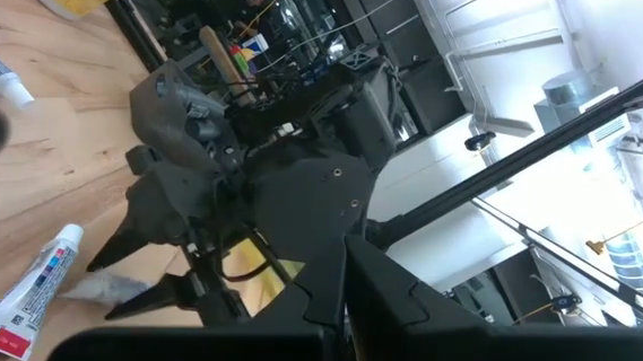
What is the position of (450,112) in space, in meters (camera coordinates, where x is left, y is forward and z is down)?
(-1.775, 5.085, -0.945)

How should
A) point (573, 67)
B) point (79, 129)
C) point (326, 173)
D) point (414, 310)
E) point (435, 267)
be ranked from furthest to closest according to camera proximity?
point (435, 267), point (573, 67), point (79, 129), point (326, 173), point (414, 310)

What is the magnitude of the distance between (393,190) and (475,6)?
2.42 m

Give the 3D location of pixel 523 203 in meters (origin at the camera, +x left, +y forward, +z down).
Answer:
(-2.317, 4.226, 0.265)

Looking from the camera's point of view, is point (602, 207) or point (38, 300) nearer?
point (38, 300)

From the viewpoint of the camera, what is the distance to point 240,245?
26.75 inches

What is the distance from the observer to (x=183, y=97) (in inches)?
21.72

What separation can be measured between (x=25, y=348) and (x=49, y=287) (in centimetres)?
3.9

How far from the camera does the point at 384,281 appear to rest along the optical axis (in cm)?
7.4

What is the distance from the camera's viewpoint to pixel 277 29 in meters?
4.23

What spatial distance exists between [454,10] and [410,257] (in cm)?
310.2

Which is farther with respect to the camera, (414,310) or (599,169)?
(599,169)

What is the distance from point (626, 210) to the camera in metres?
3.17

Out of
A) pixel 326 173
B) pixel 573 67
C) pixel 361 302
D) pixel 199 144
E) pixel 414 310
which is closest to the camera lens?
pixel 414 310

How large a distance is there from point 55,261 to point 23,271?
23mm

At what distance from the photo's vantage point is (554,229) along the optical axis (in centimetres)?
392.2

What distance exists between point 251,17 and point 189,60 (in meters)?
2.45

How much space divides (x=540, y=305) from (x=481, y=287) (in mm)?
750

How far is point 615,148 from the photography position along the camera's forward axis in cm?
308.9

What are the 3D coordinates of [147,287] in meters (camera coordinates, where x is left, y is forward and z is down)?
(0.167, 0.345, 0.102)

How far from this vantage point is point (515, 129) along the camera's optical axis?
4382mm

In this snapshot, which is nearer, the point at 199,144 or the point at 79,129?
the point at 79,129

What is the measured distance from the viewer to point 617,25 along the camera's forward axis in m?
2.60
